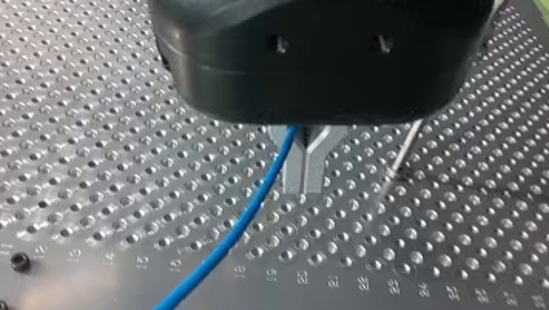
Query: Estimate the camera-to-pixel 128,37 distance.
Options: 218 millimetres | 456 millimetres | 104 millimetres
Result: 456 millimetres
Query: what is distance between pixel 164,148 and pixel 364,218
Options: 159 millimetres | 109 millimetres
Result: 159 millimetres
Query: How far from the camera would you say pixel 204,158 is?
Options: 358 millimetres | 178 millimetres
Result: 358 millimetres
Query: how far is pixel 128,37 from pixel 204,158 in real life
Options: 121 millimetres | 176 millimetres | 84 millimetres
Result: 176 millimetres
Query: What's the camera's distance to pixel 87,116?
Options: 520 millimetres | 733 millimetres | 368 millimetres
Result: 368 millimetres
